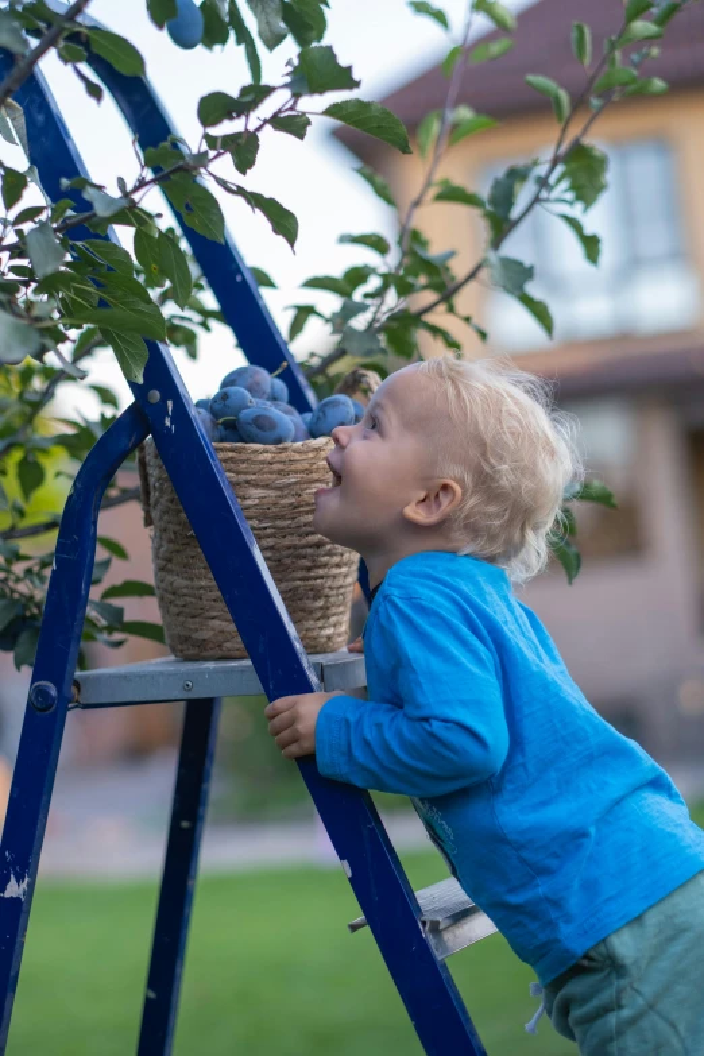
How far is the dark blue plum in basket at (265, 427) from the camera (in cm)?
160.0
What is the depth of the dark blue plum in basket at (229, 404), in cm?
162.6
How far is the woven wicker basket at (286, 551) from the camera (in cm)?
161.8
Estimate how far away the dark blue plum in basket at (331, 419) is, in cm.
169.5
